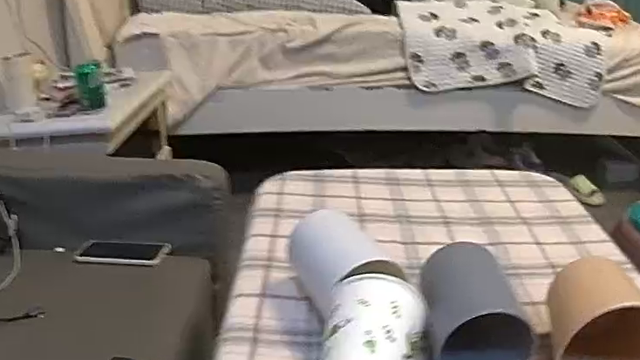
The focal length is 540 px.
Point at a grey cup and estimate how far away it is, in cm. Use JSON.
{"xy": [493, 333], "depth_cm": 39.3}
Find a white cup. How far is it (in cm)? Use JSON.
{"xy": [372, 333], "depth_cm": 32.9}
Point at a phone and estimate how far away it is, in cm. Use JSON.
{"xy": [145, 254], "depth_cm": 86.1}
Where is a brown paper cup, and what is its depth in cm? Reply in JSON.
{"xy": [638, 349], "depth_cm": 34.6}
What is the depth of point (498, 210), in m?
0.61
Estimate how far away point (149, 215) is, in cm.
87.5
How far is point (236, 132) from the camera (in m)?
1.59
